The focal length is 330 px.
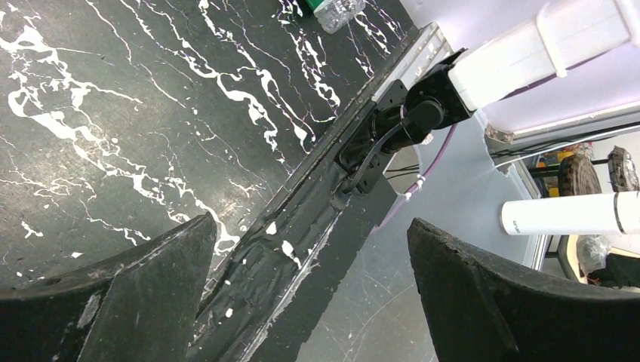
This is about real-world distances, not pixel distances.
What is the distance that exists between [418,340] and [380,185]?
0.231 meters

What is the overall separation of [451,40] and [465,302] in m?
0.650

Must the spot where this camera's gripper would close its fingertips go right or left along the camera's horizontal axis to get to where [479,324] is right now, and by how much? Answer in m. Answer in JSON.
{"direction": "right", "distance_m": 0.044}

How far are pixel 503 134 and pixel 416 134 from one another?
39.0 centimetres

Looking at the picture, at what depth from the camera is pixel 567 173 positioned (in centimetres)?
126.6

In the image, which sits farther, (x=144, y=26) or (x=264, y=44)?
(x=264, y=44)

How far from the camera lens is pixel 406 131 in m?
0.413

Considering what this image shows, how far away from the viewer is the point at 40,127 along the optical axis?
0.824 ft

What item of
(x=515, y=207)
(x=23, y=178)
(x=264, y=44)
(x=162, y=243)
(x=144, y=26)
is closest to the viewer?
(x=162, y=243)

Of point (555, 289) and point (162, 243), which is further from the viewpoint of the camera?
point (162, 243)

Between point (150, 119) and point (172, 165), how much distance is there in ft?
0.152

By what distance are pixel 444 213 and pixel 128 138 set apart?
0.475 meters

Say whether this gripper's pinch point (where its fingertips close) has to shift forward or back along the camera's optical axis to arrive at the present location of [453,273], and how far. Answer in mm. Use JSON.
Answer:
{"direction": "back", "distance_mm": 50}

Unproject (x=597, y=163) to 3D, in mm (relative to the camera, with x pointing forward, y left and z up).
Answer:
(1928, -1696, 125)

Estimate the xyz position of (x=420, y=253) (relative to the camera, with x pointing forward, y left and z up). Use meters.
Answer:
(0.130, -0.042, -0.028)

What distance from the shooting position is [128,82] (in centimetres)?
29.3

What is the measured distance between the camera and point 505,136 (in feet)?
2.208

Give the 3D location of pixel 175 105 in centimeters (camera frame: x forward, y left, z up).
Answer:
(31.4, 13.4, 7.6)

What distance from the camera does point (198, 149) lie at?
32.1 centimetres

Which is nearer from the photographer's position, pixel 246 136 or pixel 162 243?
pixel 162 243

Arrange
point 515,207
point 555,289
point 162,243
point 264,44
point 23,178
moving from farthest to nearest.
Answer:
point 515,207 → point 264,44 → point 23,178 → point 162,243 → point 555,289

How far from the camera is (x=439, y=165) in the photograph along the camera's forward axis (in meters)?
0.560

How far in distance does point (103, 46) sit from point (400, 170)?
1.288 ft

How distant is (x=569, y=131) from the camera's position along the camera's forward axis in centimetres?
58.7

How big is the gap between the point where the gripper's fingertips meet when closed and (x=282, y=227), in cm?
22.1

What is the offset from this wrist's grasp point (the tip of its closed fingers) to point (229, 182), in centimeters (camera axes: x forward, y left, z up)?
(18.6, 8.5, 2.1)

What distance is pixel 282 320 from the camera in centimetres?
34.7
